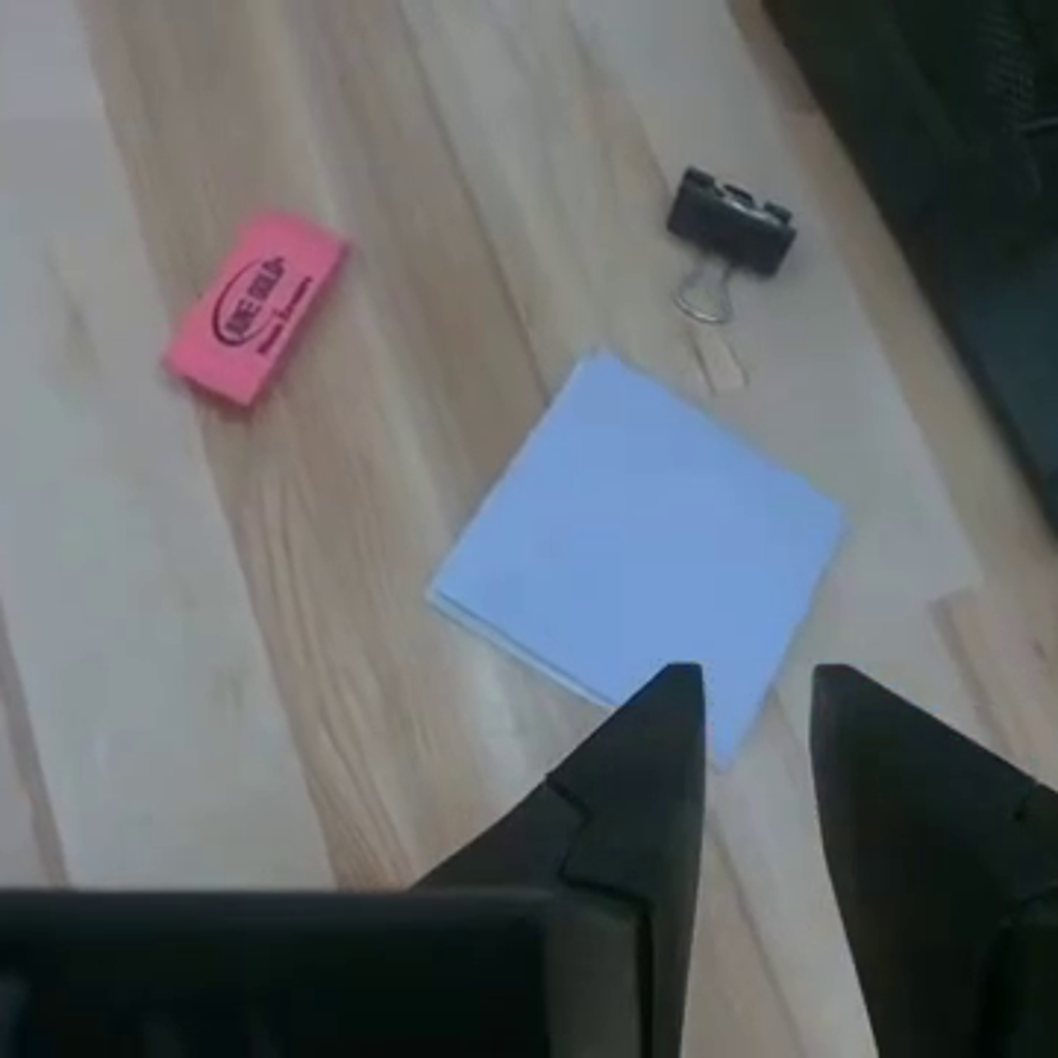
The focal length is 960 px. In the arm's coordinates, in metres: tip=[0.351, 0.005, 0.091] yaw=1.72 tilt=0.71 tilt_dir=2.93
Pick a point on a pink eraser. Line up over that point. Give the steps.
Pink eraser: pixel (239, 327)
Spot straight below the gripper: (570, 758)
Error right in the image ≈ -0.079 m
Error up in the image ≈ 0.090 m
Image right, in the arm's axes = (cos(yaw), sin(yaw)) = (cos(1.72), sin(1.72)) = (-0.149, 0.989)
Image up, in the arm's axes = (-sin(yaw), cos(yaw)) = (-0.989, -0.149)
Move = error right * image right + error up * image up = -0.079 * (-0.149, 0.989) + 0.090 * (-0.989, -0.149) = (-0.077, -0.092) m
New position = tip + move = (0.351, 0.005) + (-0.077, -0.092) = (0.274, -0.087) m
Distance to move = sqrt((-0.077)^2 + (-0.092)^2) = 0.120 m
Already lined up (within 0.02 m)? 0.120 >= 0.02, so no
